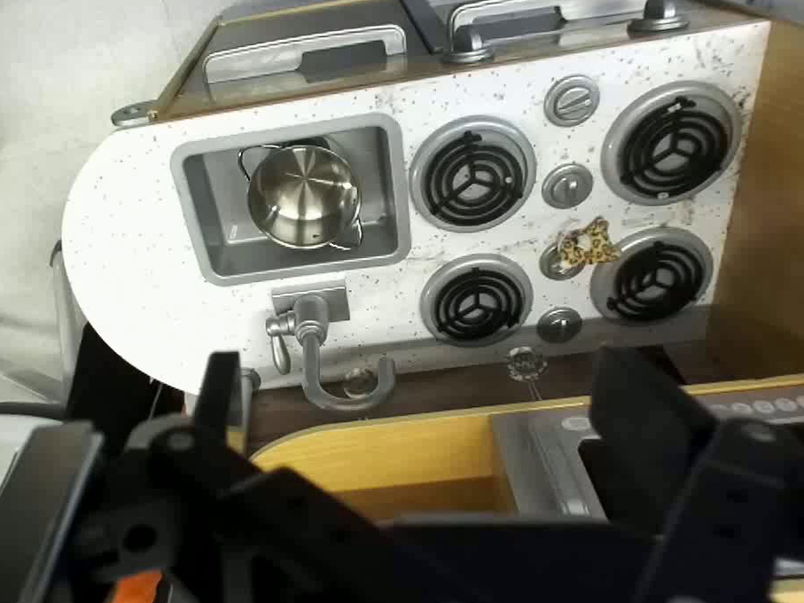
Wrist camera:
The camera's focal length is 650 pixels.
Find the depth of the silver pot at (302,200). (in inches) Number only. 29.6
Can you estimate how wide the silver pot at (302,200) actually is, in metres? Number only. 0.131
